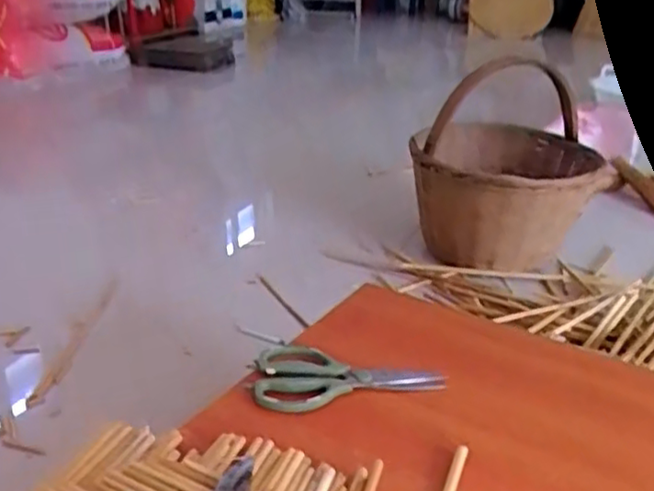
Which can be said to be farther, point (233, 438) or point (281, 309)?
point (281, 309)

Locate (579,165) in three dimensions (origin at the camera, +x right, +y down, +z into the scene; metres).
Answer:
(0.569, -0.181, 1.528)

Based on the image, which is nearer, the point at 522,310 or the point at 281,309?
the point at 522,310

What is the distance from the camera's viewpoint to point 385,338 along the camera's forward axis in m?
0.91

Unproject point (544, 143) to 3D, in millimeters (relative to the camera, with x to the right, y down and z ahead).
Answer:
(544, -254, 1697)

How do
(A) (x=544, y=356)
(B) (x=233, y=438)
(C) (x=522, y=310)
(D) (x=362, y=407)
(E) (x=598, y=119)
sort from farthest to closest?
(E) (x=598, y=119), (C) (x=522, y=310), (A) (x=544, y=356), (D) (x=362, y=407), (B) (x=233, y=438)

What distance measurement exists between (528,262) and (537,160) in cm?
38.4

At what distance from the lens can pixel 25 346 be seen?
1269 mm

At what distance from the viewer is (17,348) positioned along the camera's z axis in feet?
4.12

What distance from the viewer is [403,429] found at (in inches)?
26.48

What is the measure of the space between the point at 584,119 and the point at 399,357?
1.67 metres

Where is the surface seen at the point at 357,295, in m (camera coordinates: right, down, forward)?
(0.043, 0.070, 0.946)

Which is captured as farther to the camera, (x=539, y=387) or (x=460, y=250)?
(x=460, y=250)

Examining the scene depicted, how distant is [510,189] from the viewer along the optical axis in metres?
1.36

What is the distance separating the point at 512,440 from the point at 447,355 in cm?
16.6

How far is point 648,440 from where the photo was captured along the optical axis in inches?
25.97

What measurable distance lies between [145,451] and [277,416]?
0.14 metres

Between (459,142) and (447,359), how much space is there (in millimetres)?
887

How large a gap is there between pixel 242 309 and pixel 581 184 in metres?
0.77

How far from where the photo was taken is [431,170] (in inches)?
56.82

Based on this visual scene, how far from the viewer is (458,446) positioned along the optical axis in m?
0.64

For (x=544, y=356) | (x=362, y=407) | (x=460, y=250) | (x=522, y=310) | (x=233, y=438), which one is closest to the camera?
(x=233, y=438)

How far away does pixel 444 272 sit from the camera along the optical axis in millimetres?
1460
